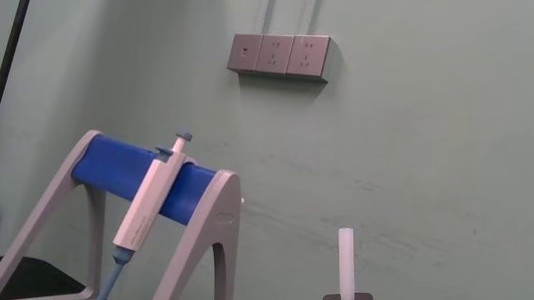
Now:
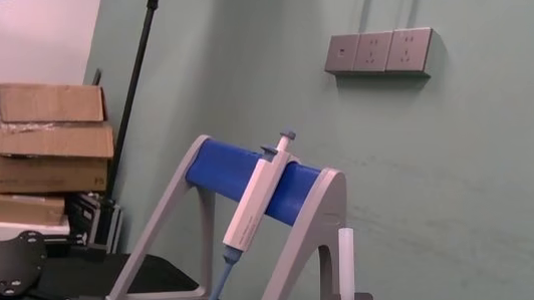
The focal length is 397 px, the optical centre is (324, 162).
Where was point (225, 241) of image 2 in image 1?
[115, 241]
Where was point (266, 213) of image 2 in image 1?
[160, 213]
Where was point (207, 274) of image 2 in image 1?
[95, 275]
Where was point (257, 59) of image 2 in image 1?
[156, 50]
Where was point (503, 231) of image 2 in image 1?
[386, 225]
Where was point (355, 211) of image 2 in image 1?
[253, 206]
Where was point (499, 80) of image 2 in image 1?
[386, 90]
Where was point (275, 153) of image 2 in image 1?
[170, 153]
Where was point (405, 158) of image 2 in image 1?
[302, 157]
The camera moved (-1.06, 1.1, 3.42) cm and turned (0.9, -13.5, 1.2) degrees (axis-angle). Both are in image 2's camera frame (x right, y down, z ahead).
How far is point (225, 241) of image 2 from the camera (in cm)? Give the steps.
Match in image 1: (115, 241)
Lens distortion: small
With the camera's turn undone = (115, 241) rotated by (-0.9, 13.5, -1.2) degrees = (224, 243)
Parallax in y = 243 - 241 = 2 px, too small to triangulate
Estimated depth: about 42.8 cm
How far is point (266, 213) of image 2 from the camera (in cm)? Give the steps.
Match in image 1: (160, 213)
Lens distortion: small
With the camera's turn undone = (160, 213) rotated by (-0.9, 13.5, -1.2) degrees = (262, 218)
Parallax in y = 218 - 213 = 5 px, too small to triangulate
Estimated depth: about 45.4 cm
